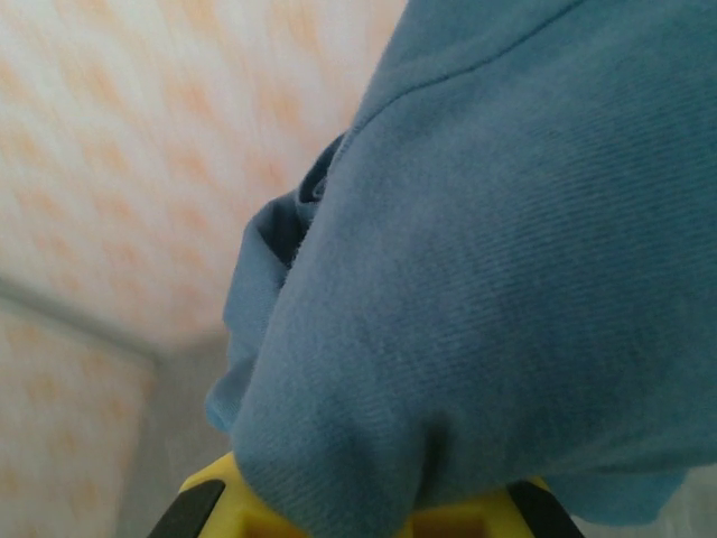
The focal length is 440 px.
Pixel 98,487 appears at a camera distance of 72.8 centimetres.
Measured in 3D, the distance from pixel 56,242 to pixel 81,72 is 30.5 centimetres.
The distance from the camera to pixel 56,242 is 63.4 centimetres.
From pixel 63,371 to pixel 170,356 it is 17.1 centimetres.
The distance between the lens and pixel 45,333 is 73.9 centimetres.
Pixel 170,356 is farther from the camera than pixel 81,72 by 39.4 centimetres.
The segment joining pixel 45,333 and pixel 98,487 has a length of 27.4 centimetres.
